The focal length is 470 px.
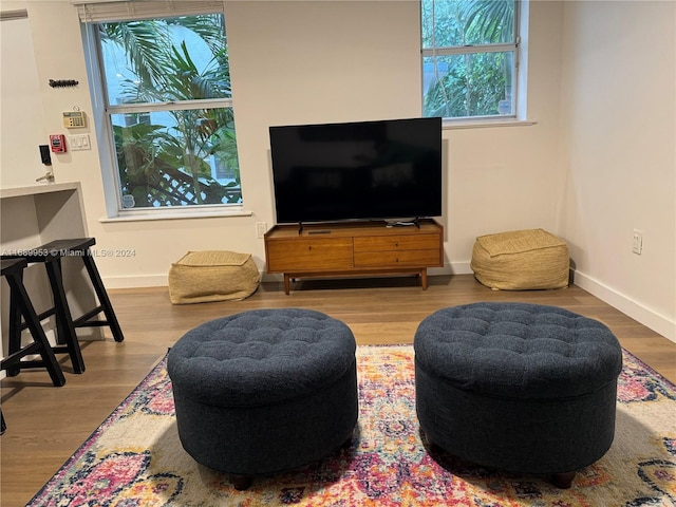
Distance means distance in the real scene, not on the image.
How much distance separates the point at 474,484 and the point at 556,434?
31 cm

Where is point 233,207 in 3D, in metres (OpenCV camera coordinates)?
(-0.91, -0.40, 4.11)

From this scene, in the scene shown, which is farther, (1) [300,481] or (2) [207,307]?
(2) [207,307]

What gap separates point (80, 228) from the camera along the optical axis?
8.87ft

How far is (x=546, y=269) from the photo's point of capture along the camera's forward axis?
330 centimetres

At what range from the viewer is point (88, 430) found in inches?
72.5

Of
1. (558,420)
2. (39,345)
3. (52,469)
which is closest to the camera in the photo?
(558,420)

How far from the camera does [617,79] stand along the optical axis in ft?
9.25

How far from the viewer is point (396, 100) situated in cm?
368

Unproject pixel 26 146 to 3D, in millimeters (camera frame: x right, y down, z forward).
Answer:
(-2599, -896, 3922)

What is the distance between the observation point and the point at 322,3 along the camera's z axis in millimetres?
3551

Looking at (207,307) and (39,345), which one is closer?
(39,345)

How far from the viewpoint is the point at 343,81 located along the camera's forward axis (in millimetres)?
3662

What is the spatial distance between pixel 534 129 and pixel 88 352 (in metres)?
3.49

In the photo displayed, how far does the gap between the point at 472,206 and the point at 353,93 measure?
51.8 inches

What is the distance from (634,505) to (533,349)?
1.65ft

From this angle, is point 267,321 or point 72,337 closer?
point 267,321

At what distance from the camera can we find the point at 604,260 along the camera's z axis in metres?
3.07

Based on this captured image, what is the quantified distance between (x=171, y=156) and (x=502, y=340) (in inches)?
136

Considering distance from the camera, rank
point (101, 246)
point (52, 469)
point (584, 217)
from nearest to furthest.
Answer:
point (52, 469) → point (584, 217) → point (101, 246)

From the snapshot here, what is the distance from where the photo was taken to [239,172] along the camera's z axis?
399cm

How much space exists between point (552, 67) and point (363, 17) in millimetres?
1495

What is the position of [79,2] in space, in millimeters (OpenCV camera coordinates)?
(-1993, -1936, 3623)
